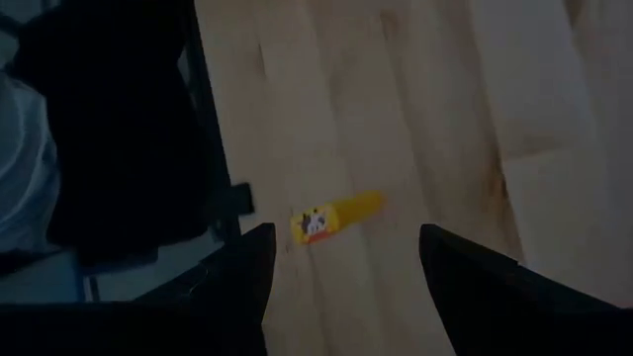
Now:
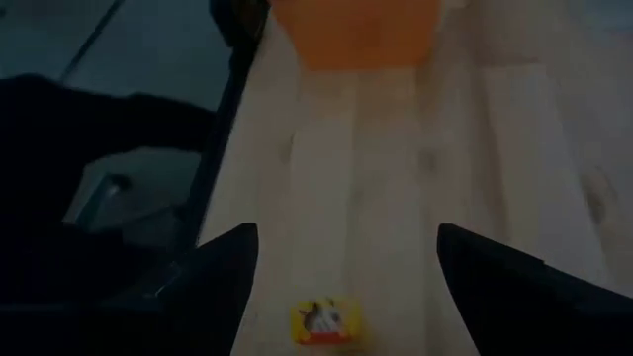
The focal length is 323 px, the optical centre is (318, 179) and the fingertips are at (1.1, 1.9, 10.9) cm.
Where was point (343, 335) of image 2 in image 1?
[330, 230]
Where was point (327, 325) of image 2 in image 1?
[317, 227]
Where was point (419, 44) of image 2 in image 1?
out of view
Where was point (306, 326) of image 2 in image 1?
[304, 231]
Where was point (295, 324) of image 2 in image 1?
[297, 232]
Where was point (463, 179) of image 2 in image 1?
[428, 28]
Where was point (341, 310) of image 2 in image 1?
[323, 214]
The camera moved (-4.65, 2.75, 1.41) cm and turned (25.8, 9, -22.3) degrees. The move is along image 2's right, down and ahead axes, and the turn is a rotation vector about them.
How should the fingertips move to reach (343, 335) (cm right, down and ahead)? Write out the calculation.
In image 1: (330, 230)
Lens distortion: small
Corrected for the turn = (330, 230) rotated by (-25.8, -9, 22.3) degrees = (219, 391)
Shift in x = 219 - 343 = -124 px
Pixels from centre = 219 - 318 = -99 px
Depth = (focal length * move right - pixels from centre * move ahead) / shift = (323 * (-4.65) - (-99) * 1.41) / (-124) = (-1501.95 - (-139.59)) / (-124) = -1362.36 / (-124) = 11.0 cm
Right of the camera = (x - centre x) * depth / focal length = (343 - 318) * 11.0 / 323 = 0.9 cm
Down from the camera = (y - centre y) * depth / focal length = (335 - 179) * 11.0 / 323 = 5.3 cm
Offset = (right, down, depth) - fingertips = (0.9, 5.3, 11.0) - (1.1, 1.9, 10.9) = (-0.2, 3.4, 0.1) cm
If I closed now, would that point be between the fingertips? no
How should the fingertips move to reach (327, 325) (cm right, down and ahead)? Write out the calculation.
In image 1: (317, 227)
Lens distortion: small
Corrected for the turn = (317, 227) rotated by (-25.8, -9, 22.3) degrees = (206, 381)
Shift in x = 206 - 327 = -121 px
Pixels from centre = 206 - 318 = -112 px
Depth = (focal length * move right - pixels from centre * move ahead) / shift = (323 * (-4.65) - (-112) * 1.41) / (-121) = (-1501.95 - (-157.92)) / (-121) = -1344.03 / (-121) = 11.1 cm
Right of the camera = (x - centre x) * depth / focal length = (327 - 318) * 11.1 / 323 = 0.3 cm
Down from the camera = (y - centre y) * depth / focal length = (325 - 179) * 11.1 / 323 = 5.0 cm
Offset = (right, down, depth) - fingertips = (0.3, 5.0, 11.1) - (1.1, 1.9, 10.9) = (-0.8, 3.1, 0.2) cm
If I closed now, would that point be between the fingertips? no
